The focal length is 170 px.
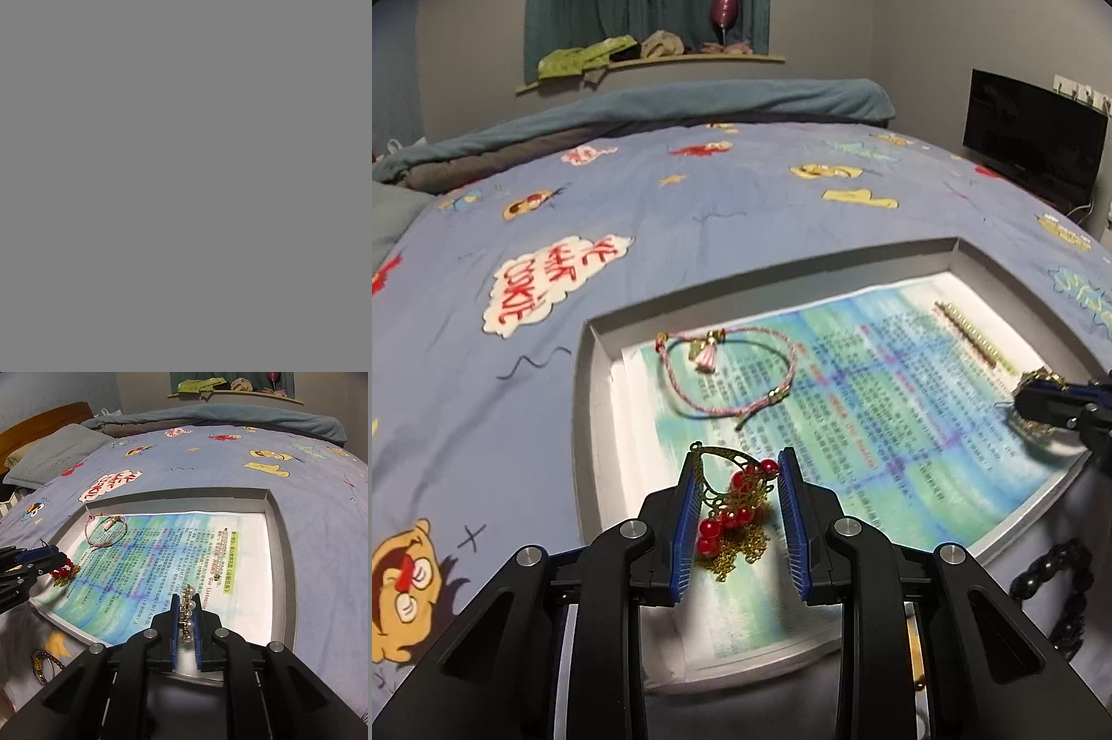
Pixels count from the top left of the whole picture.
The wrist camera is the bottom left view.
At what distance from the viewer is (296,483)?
9.97 inches

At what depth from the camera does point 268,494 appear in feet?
0.564

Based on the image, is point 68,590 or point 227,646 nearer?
point 227,646

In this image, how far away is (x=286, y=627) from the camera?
0.287 ft

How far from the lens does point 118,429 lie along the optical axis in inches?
35.58

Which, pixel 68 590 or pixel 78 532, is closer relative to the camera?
pixel 68 590

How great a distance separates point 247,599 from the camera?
13.0 cm

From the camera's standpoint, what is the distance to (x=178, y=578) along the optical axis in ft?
0.522

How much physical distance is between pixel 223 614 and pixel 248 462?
35.6 centimetres

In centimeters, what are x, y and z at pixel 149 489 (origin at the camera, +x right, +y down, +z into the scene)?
(-6.4, -12.6, 30.6)

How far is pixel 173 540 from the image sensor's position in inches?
7.65

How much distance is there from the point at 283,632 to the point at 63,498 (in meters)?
0.542

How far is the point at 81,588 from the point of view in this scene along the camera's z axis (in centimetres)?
17.4

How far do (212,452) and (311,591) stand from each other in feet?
1.417

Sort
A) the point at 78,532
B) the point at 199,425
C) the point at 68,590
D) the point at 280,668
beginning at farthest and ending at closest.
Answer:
the point at 199,425 → the point at 78,532 → the point at 68,590 → the point at 280,668

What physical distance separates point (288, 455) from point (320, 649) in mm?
499

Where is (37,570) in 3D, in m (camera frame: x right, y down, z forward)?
(-0.147, 0.014, 0.127)
